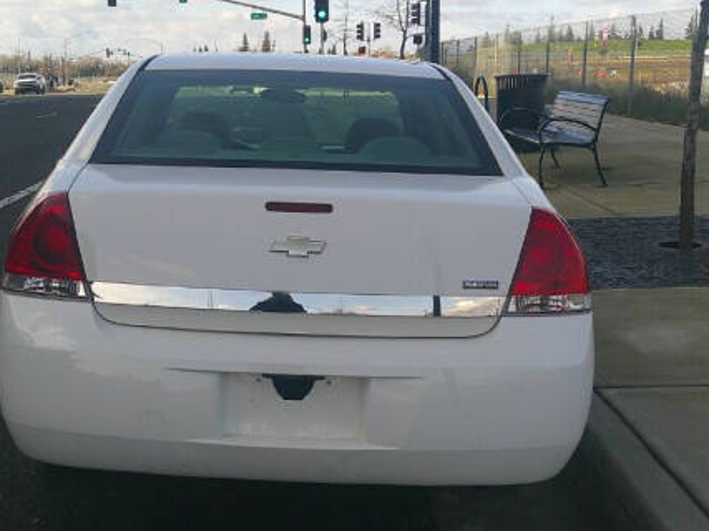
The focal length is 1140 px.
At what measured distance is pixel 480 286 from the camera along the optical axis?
326cm

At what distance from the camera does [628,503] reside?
384 centimetres

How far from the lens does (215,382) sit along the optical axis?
3138 millimetres

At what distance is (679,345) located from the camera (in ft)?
18.4

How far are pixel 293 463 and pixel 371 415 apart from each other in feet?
0.85

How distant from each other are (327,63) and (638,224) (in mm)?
4894

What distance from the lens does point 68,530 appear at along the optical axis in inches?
144

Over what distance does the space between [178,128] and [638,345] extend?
8.77 ft

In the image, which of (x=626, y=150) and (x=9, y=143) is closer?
(x=626, y=150)

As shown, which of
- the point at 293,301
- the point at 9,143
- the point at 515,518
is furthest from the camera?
the point at 9,143

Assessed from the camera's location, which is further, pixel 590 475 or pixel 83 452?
pixel 590 475

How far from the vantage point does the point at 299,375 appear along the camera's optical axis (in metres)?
3.14

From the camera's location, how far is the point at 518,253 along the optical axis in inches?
131

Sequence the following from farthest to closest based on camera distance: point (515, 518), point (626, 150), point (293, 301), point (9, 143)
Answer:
point (9, 143)
point (626, 150)
point (515, 518)
point (293, 301)

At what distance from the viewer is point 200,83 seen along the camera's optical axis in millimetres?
4364

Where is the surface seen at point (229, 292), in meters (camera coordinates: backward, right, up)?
(-3.15, -0.34, -0.08)

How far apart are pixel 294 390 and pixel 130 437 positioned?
48cm

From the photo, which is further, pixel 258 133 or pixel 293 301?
pixel 258 133

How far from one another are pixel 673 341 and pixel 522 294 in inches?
103

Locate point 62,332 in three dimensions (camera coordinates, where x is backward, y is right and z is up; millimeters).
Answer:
(-3192, -832, -191)

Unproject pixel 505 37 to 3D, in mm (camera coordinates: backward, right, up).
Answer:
(-35945, 4599, 7019)

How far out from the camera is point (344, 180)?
3.51 meters

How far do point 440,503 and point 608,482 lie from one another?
58cm
